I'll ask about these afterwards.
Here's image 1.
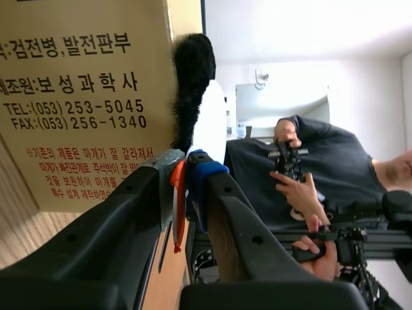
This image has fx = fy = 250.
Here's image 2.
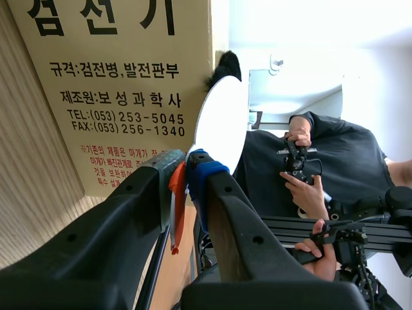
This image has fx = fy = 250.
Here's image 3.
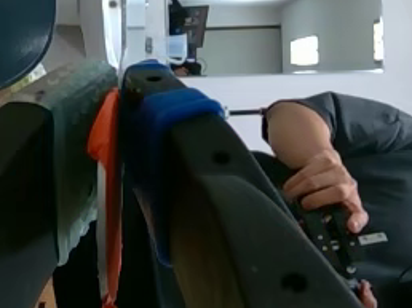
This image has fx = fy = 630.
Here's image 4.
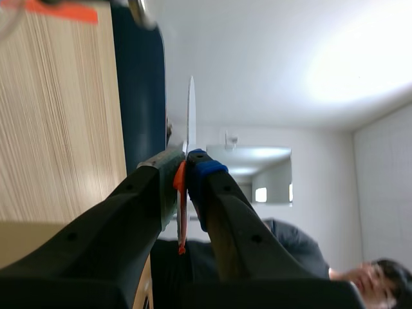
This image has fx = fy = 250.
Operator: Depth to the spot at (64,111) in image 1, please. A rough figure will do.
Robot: about 124 mm
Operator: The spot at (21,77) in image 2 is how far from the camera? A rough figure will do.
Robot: about 140 mm
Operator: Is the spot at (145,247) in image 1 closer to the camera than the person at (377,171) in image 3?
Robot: yep
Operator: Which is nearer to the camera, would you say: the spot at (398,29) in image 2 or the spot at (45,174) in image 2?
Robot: the spot at (45,174) in image 2
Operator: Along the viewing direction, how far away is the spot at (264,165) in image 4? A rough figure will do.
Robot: about 2963 mm
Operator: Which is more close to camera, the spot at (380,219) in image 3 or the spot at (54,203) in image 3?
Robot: the spot at (54,203) in image 3
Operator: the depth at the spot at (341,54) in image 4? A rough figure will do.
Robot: about 1462 mm
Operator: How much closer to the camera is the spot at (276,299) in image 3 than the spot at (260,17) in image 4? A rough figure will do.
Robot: 1127 mm
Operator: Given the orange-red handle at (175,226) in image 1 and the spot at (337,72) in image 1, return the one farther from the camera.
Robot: the spot at (337,72) in image 1
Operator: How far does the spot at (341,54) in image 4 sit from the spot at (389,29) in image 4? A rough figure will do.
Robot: about 254 mm
